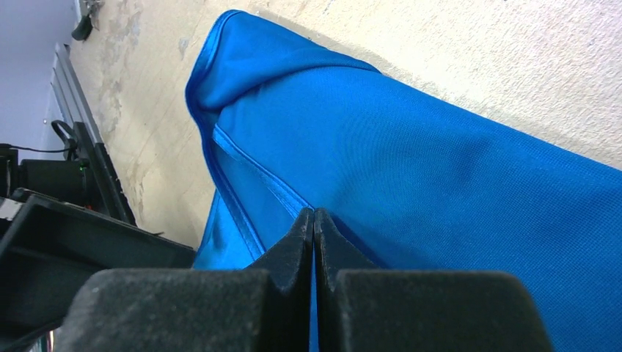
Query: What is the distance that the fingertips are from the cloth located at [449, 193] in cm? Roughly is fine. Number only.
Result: 6
